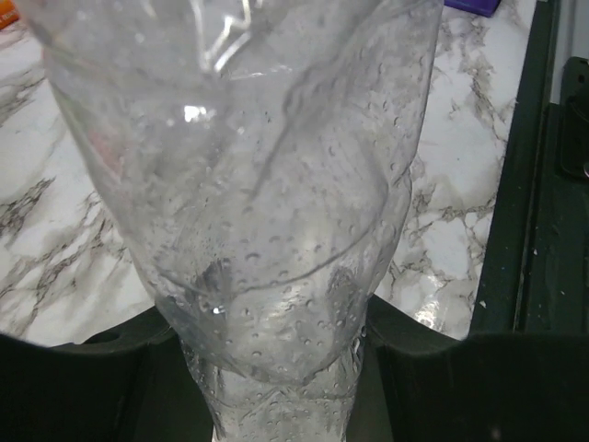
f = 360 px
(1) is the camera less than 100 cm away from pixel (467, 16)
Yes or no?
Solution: Yes
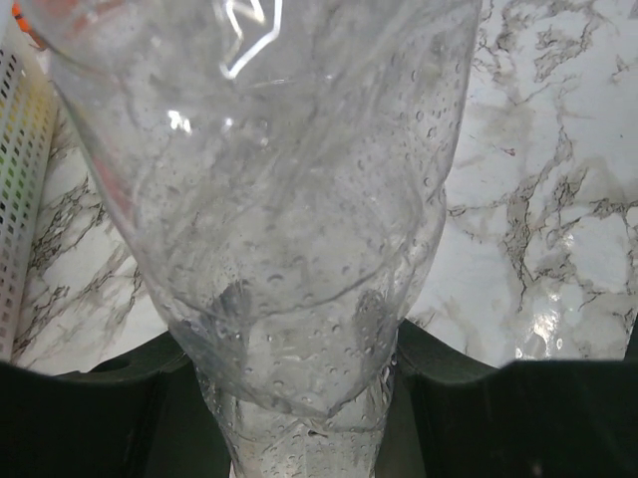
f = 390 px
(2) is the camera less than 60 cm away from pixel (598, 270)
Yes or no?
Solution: Yes
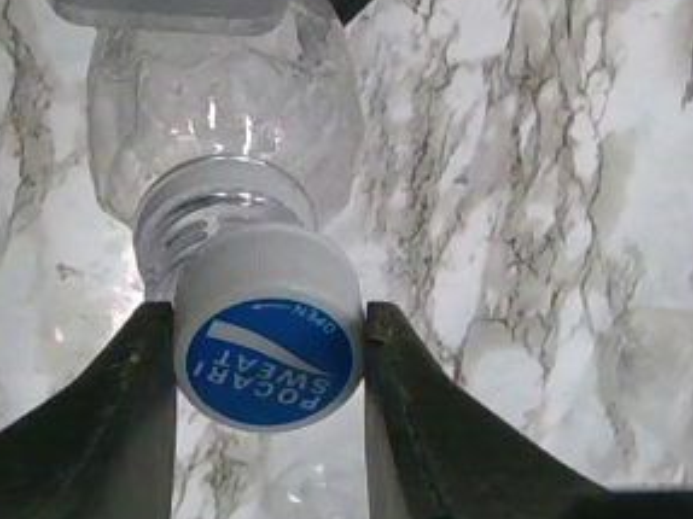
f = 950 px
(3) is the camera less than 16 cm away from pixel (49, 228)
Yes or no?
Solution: No
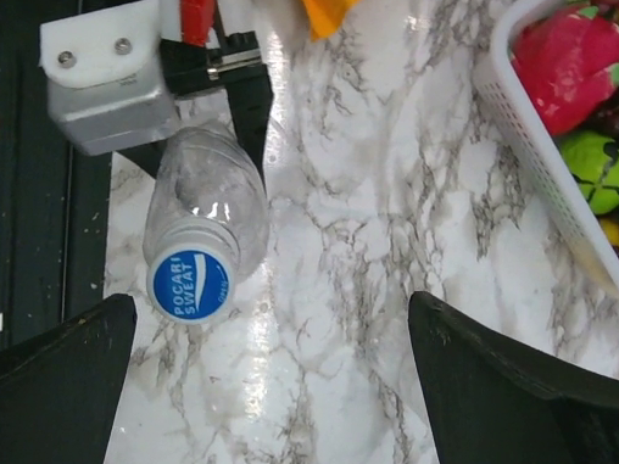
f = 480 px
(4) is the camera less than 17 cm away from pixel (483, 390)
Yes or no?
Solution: Yes
